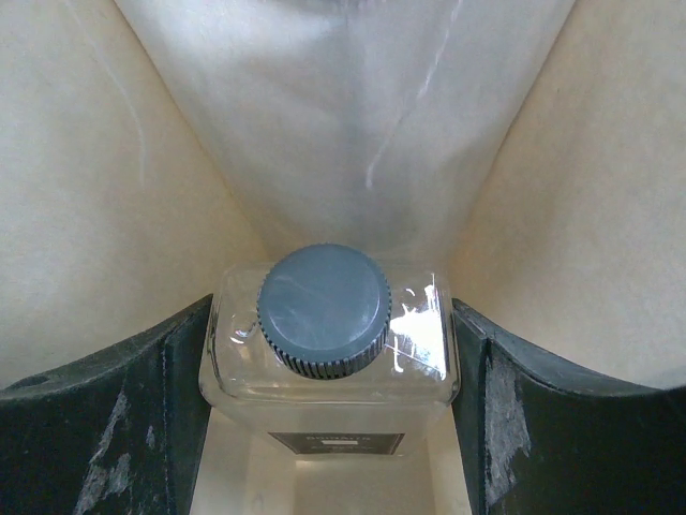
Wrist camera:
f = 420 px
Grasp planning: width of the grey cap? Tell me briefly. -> 3.4 cm wide.
